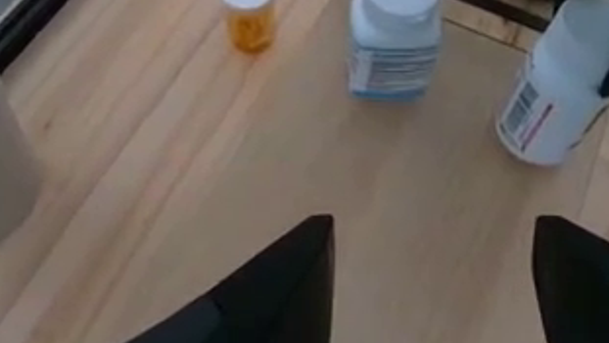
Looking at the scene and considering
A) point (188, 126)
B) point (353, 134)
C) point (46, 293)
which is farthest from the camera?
point (188, 126)

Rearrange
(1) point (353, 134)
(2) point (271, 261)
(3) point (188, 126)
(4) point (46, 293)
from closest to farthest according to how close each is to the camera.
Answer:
(2) point (271, 261), (1) point (353, 134), (4) point (46, 293), (3) point (188, 126)

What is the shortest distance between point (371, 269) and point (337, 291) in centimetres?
2.1

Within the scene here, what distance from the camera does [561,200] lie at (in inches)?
14.06

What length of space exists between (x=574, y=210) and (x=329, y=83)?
0.165m

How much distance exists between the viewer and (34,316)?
0.482 m

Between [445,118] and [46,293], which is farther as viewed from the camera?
[46,293]

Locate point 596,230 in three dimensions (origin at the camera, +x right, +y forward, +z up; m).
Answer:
(0.244, 0.507, -0.050)

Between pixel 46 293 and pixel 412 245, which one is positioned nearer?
pixel 412 245

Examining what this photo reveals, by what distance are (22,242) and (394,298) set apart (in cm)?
30.9

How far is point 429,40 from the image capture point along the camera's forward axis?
0.334 metres

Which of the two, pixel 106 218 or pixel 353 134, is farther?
pixel 106 218

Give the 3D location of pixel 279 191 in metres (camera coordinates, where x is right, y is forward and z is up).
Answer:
(-0.013, 0.359, -0.011)

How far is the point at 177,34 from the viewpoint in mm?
588

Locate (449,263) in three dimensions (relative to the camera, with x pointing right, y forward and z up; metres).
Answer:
(0.080, 0.343, -0.050)

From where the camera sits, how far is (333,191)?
360 mm

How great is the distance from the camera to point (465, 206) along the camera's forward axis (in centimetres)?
35.6

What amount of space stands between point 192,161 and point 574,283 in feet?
1.530

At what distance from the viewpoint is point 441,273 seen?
0.341 meters

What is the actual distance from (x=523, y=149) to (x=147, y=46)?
36.9 centimetres

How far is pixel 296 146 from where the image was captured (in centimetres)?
37.1

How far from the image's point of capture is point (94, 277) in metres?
0.493

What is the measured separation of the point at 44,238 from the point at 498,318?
1.137ft
